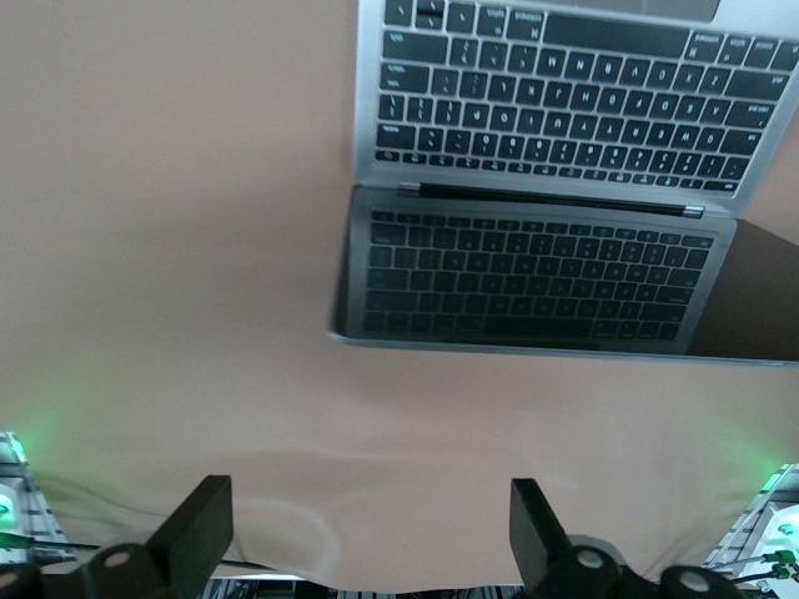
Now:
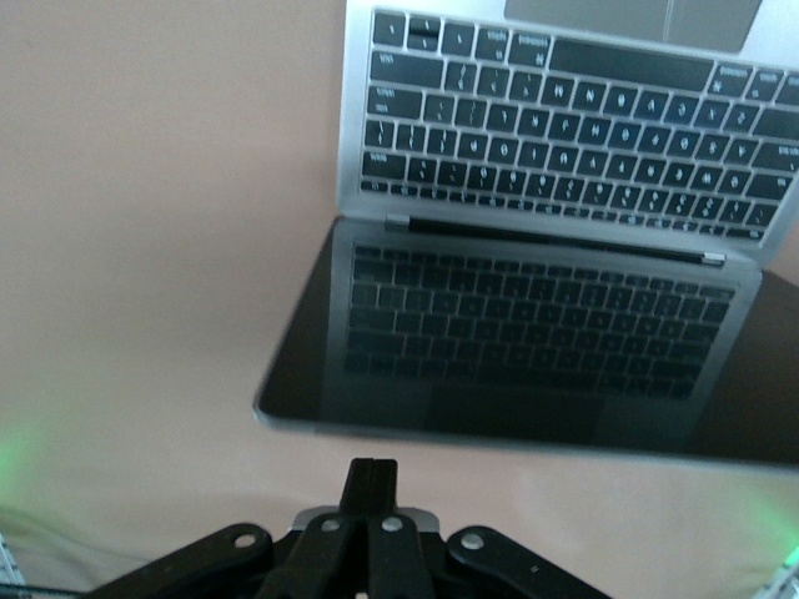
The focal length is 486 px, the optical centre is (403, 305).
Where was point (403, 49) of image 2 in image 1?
[412, 28]
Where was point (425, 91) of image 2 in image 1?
[431, 66]
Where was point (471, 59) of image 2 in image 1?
[473, 35]
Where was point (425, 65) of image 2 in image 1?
[431, 42]
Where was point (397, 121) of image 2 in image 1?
[407, 95]
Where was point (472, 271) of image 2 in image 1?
[478, 230]
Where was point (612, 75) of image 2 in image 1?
[600, 46]
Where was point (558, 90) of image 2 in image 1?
[552, 61]
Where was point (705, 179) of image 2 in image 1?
[685, 137]
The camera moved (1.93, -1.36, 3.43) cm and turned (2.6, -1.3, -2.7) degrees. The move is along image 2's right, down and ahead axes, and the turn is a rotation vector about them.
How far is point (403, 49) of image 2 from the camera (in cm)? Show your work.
Match in image 1: (412, 28)
Lens distortion: small
Without the rotation = (412, 28) rotated by (-2.6, 1.3, 2.7) degrees = (435, 57)
Disparity in x = 435 − 403 = 32 px
Pixels from centre = 435 − 403 = 32 px
Depth = (focal length × move right − pixels from centre × move ahead) ÷ disparity = (486 × 1.93 − 32 × 3.43) ÷ 32 = (937.98 − 109.76) ÷ 32 = 828.22 ÷ 32 = 25.9 cm
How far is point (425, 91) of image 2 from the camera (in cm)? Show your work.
Match in image 1: (431, 66)
Lens distortion: small
Without the rotation = (431, 66) rotated by (-2.6, 1.3, 2.7) degrees = (452, 94)
Disparity in x = 452 − 425 = 27 px
Pixels from centre = 452 − 403 = 49 px
Depth = (focal length × move right − pixels from centre × move ahead) ÷ disparity = (486 × 1.93 − 49 × 3.43) ÷ 27 = (937.98 − 168.07) ÷ 27 = 769.91 ÷ 27 = 28.5 cm
